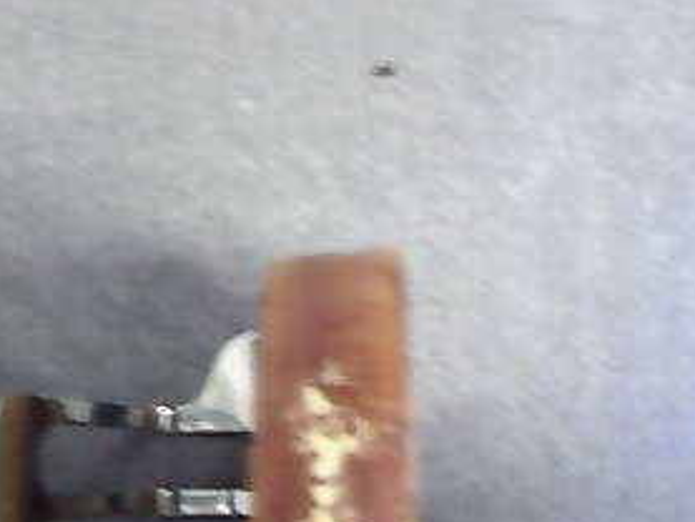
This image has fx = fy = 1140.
Of the spot at pixel (x=239, y=478) and the spot at pixel (x=322, y=287), the more distant from the viewpoint is the spot at pixel (x=239, y=478).
The z-distance from the camera to the spot at pixel (x=570, y=362) is 0.260 m.
Along the camera's viewing axis, the spot at pixel (x=189, y=69) is 0.284 m out.
In this image, the depth of the spot at pixel (x=101, y=440) is roughly 0.271 m.
